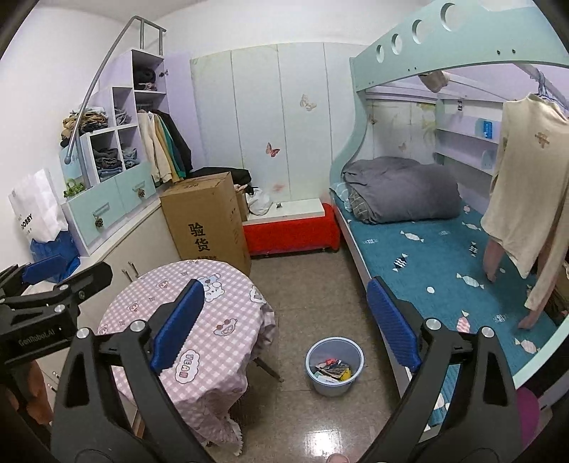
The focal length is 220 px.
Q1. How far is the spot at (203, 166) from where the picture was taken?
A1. 6.1 feet

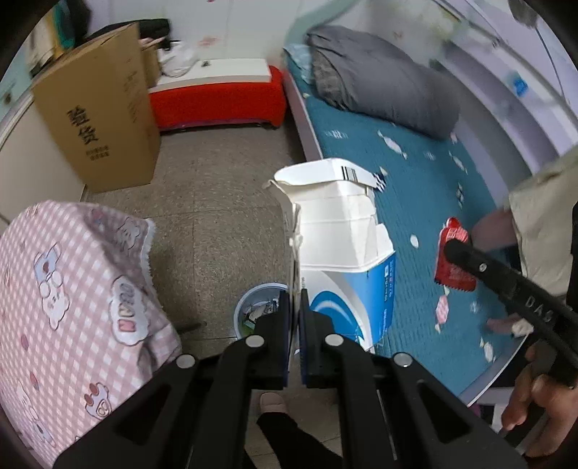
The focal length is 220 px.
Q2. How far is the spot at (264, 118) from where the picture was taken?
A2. 4.0 feet

